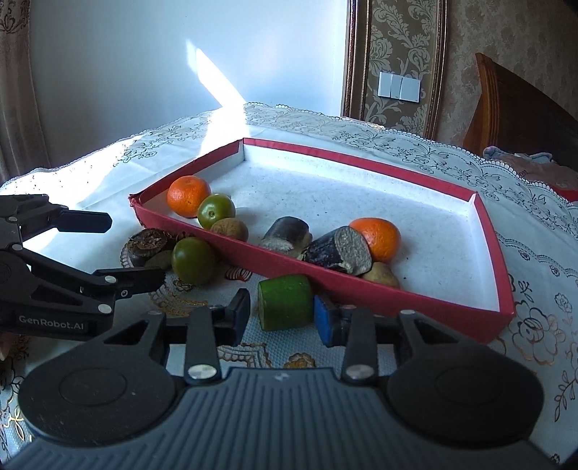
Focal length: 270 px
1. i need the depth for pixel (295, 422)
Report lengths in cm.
roughly 4.2 cm
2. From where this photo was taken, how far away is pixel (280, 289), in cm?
roughly 15.1 cm
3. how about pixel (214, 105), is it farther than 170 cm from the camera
no
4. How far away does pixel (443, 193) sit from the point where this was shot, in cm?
roughly 27.0 cm
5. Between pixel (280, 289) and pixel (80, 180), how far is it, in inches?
roughly 15.4 in
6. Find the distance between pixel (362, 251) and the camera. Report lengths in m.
roughly 0.169 m
